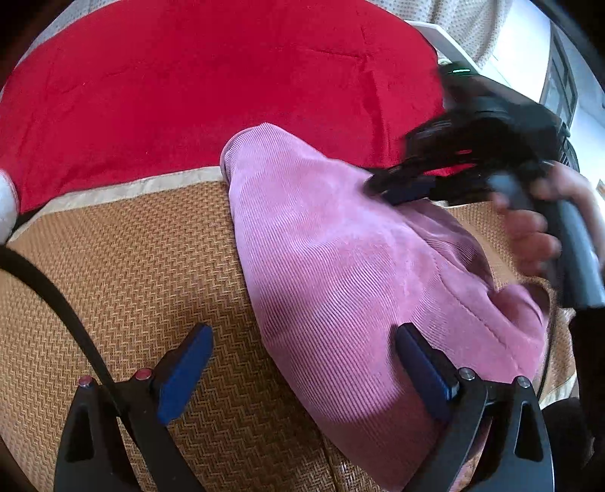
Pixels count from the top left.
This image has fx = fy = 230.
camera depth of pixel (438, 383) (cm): 6.7
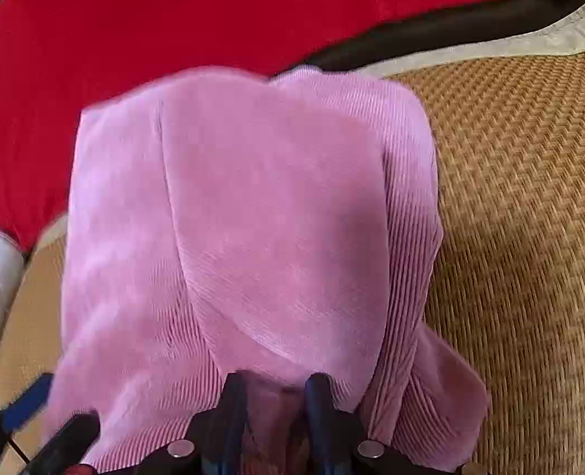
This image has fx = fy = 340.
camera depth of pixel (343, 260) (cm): 12.3
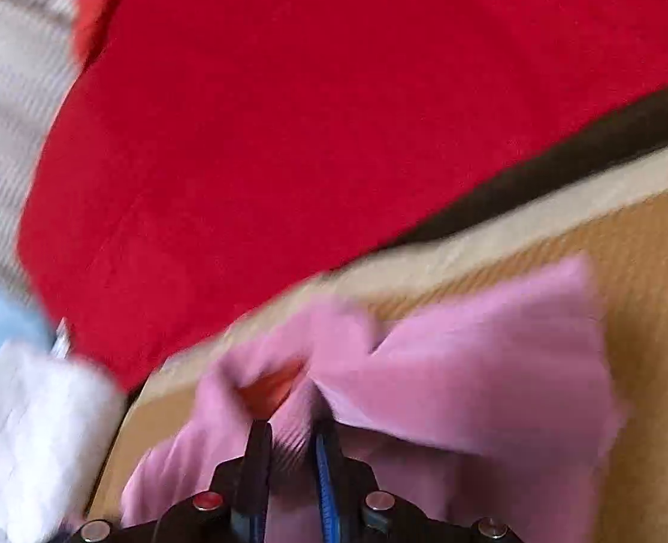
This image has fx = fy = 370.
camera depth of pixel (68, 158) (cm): 53.2
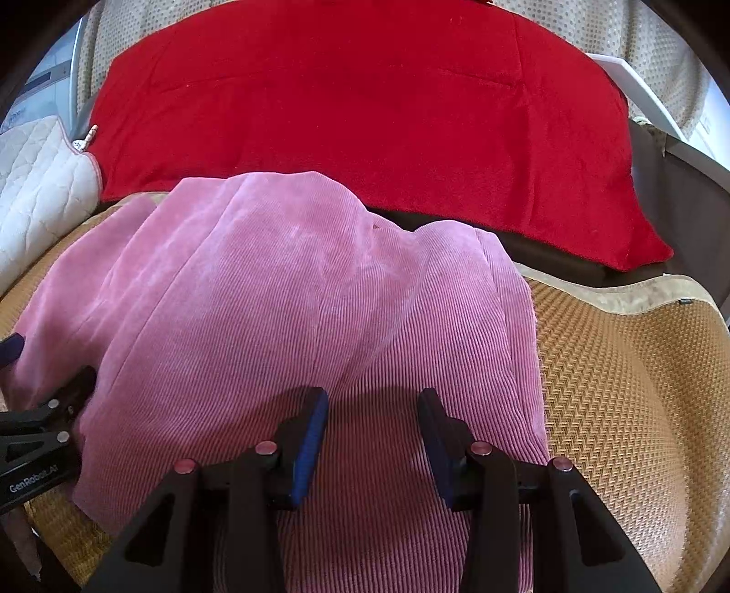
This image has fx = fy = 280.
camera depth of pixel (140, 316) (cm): 11.3
